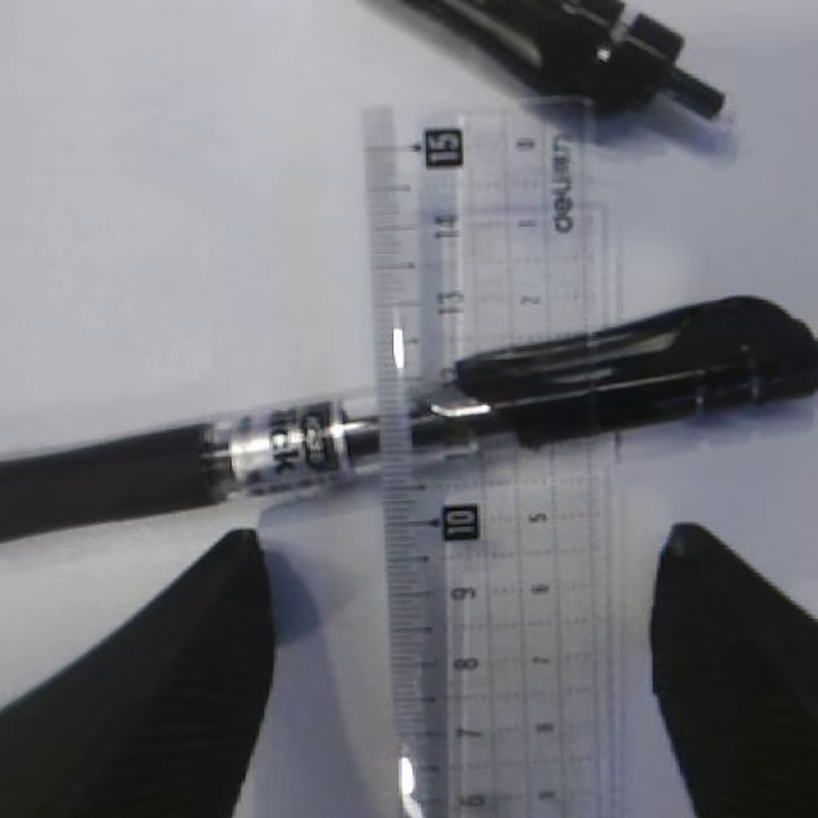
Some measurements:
**Question:** How far ahead along the tool axis is the pen at (711, 357) from the TCP in mm? Answer in JSON.
**Answer:** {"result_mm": 7}

**Question:** Left or right of the claw is the pen at (711, 357)? Answer in JSON.
**Answer:** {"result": "right"}

